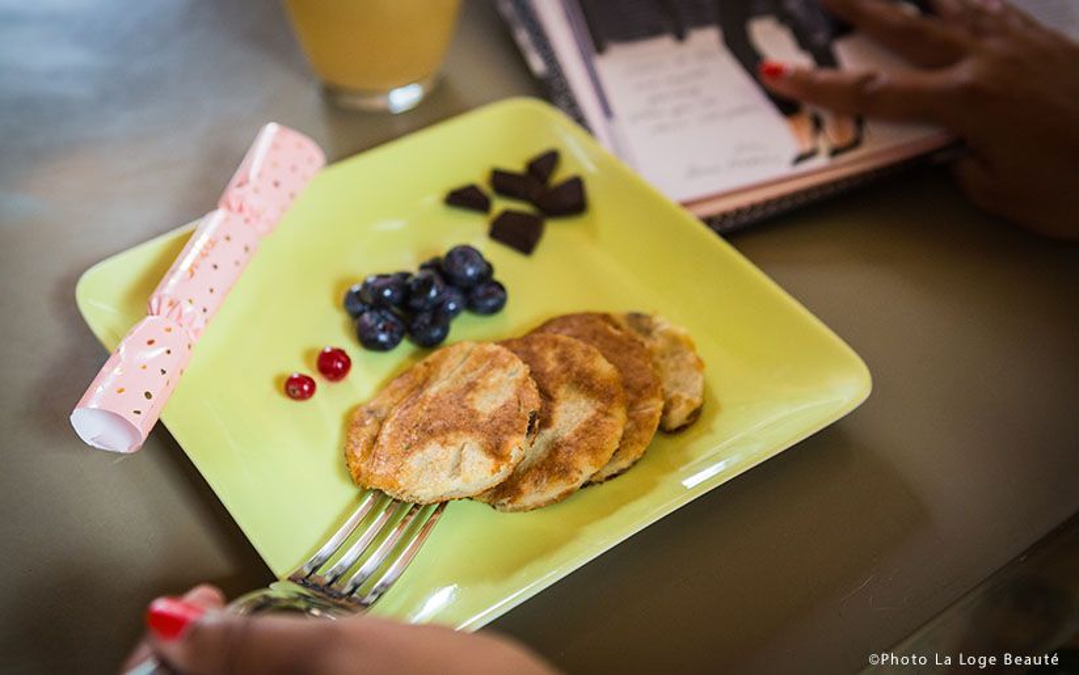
> Please tell me the depth of the yellow square plate as seen from the camera.
A. 45.2 inches B. 197.7 inches C. 94.5 inches D. 21.6 inches
D. 21.6 inches
> Next: overall length of the yellow square plate.
A. 6.0 inches B. 17.6 inches C. 10.3 inches
C. 10.3 inches
> I need the length of the golden brown pancake near x=446, y=426.
A. 2.6 inches B. 1.3 inches
A. 2.6 inches
> Width of the yellow square plate please.
A. 3.3 inches B. 7.1 inches
B. 7.1 inches
> I'm wondering how far the pink paper roll near x=194, y=291 is from the stack of pancake near x=529, y=412.
A. 5.0 inches B. 7.5 inches
A. 5.0 inches
